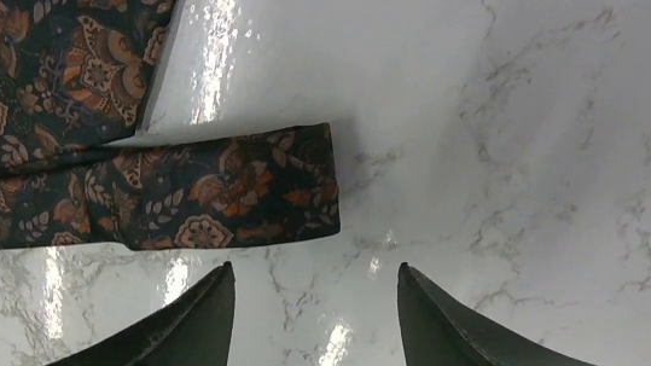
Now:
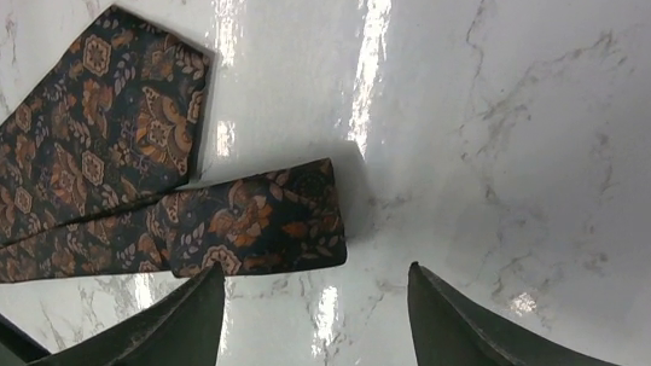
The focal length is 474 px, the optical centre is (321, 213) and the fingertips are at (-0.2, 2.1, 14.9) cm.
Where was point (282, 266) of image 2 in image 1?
[285, 236]
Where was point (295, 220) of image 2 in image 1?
[298, 188]
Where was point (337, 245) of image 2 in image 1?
[336, 212]
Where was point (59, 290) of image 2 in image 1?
out of view
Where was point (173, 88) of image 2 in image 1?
[125, 21]
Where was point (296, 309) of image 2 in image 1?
[256, 272]
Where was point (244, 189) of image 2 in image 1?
[240, 153]
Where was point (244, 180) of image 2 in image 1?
[239, 142]
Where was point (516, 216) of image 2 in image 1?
[503, 172]
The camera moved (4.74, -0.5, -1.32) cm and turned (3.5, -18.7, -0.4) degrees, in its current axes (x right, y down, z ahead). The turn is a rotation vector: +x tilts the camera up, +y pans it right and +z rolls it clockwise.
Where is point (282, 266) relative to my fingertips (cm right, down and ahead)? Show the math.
Match in image 1: (285, 236)
Lens distortion: small
With the camera's turn undone = (285, 236) rotated by (-3.5, 18.7, 0.4) degrees = (442, 267)
Disparity in x = 442 - 282 = 160 px
Pixels from centre = 442 - 321 = 121 px
Depth = (focal length * move right - pixels from centre * move ahead) / disparity = (474 * 4.74 - 121 * (-1.32)) / 160 = (2246.76 - (-159.72)) / 160 = 2406.48 / 160 = 15.0 cm
Right of the camera = (x - centre x) * depth / focal length = (282 - 321) * 15.0 / 474 = -1.2 cm
Down from the camera = (y - centre y) * depth / focal length = (266 - 213) * 15.0 / 474 = 1.7 cm
From the fingertips = (right, down, depth) - fingertips = (-1.2, 1.7, 15.0) - (-0.2, 2.1, 14.9) = (-1.0, -0.4, 0.1) cm
Would the fingertips close on that exact spot? yes
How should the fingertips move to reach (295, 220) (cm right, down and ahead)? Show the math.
Match in image 1: (298, 188)
Lens distortion: small
With the camera's turn undone = (298, 188) rotated by (-3.5, 18.7, 0.4) degrees = (456, 217)
Disparity in x = 456 - 295 = 161 px
Pixels from centre = 456 - 321 = 135 px
Depth = (focal length * move right - pixels from centre * move ahead) / disparity = (474 * 4.74 - 135 * (-1.32)) / 161 = (2246.76 - (-178.2)) / 161 = 2424.96 / 161 = 15.1 cm
Right of the camera = (x - centre x) * depth / focal length = (295 - 321) * 15.1 / 474 = -0.8 cm
Down from the camera = (y - centre y) * depth / focal length = (220 - 213) * 15.1 / 474 = 0.2 cm
From the fingertips = (right, down, depth) - fingertips = (-0.8, 0.2, 15.1) - (-0.2, 2.1, 14.9) = (-0.6, -1.9, 0.2) cm
Would the fingertips close on that exact spot? no
